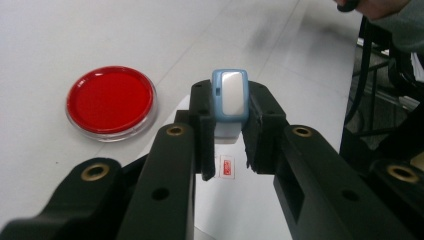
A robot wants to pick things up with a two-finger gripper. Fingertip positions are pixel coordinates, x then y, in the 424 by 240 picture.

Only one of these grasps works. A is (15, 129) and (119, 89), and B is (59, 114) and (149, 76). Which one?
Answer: B

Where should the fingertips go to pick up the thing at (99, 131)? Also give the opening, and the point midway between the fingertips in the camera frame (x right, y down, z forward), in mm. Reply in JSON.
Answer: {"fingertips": [[64, 122], [159, 90]], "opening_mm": 90, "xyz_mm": [-93, -15, 208]}

